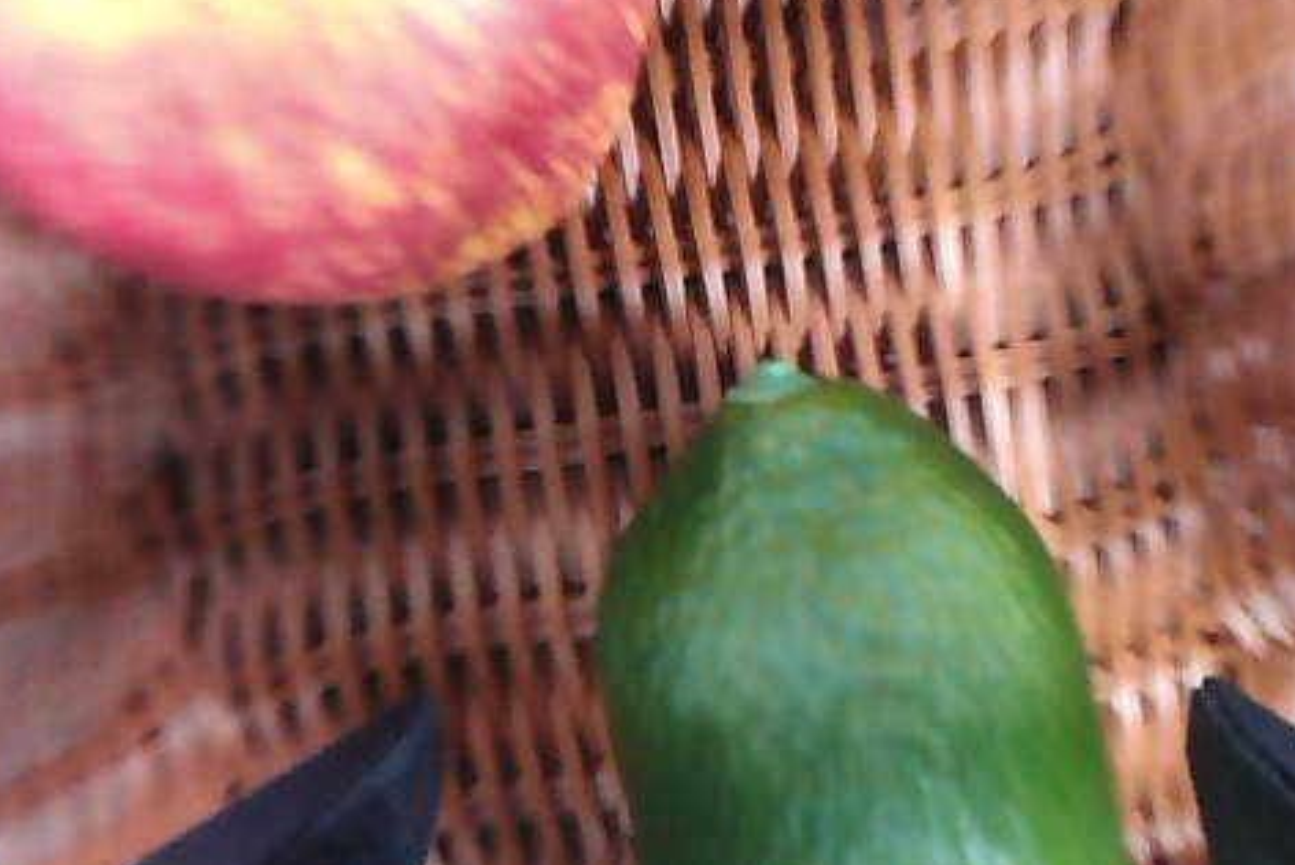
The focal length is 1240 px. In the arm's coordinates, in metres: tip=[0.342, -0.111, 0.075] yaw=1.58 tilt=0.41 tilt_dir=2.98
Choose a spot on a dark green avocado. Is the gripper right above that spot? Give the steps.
Dark green avocado: at (871, 751)
Going straight down, the gripper lands at: (831, 721)
Error right in the picture ≈ 0.003 m
Error up in the picture ≈ -0.001 m
Picture right, in the arm's axes = (cos(yaw), sin(yaw)) = (cos(1.58), sin(1.58)) = (-0.009, 1.000)
Picture up, in the arm's axes = (-sin(yaw), cos(yaw)) = (-1.000, -0.009)
Move = error right * picture right + error up * picture up = 0.003 * (-0.009, 1.000) + (-0.001) * (-1.000, -0.009) = (0.001, 0.003) m
Goal = tip + move = (0.342, -0.111) + (0.001, 0.003) = (0.343, -0.108) m
Distance to move = sqrt(0.001^2 + 0.003^2) = 0.003 m
Lined up (within 0.02 m)? 0.003 < 0.02, so yes
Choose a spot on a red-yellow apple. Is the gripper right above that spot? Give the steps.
Red-yellow apple: at (281, 9)
Going straight down, the gripper lands at: (831, 721)
Error right in the picture ≈ -0.044 m
Error up in the picture ≈ 0.060 m
Picture right, in the arm's axes = (cos(yaw), sin(yaw)) = (cos(1.58), sin(1.58)) = (-0.009, 1.000)
Picture up, in the arm's axes = (-sin(yaw), cos(yaw)) = (-1.000, -0.009)
Move = error right * picture right + error up * picture up = -0.044 * (-0.009, 1.000) + 0.060 * (-1.000, -0.009) = (-0.060, -0.045) m
Goal = tip + move = (0.342, -0.111) + (-0.060, -0.045) = (0.282, -0.156) m
Distance to move = sqrt((-0.060)^2 + (-0.045)^2) = 0.075 m
Lined up (within 0.02 m)? 0.075 >= 0.02, so no
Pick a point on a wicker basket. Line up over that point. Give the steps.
Wicker basket: at (1076, 229)
Going straight down, the gripper lands at: (831, 721)
Error right in the picture ≈ 0.037 m
Error up in the picture ≈ 0.058 m
Picture right, in the arm's axes = (cos(yaw), sin(yaw)) = (cos(1.58), sin(1.58)) = (-0.009, 1.000)
Picture up, in the arm's axes = (-sin(yaw), cos(yaw)) = (-1.000, -0.009)
Move = error right * picture right + error up * picture up = 0.037 * (-0.009, 1.000) + 0.058 * (-1.000, -0.009) = (-0.058, 0.036) m
Goal = tip + move = (0.342, -0.111) + (-0.058, 0.036) = (0.284, -0.075) m
Distance to move = sqrt((-0.058)^2 + 0.036^2) = 0.068 m
Lined up already (within 0.02 m)? 0.068 >= 0.02, so no
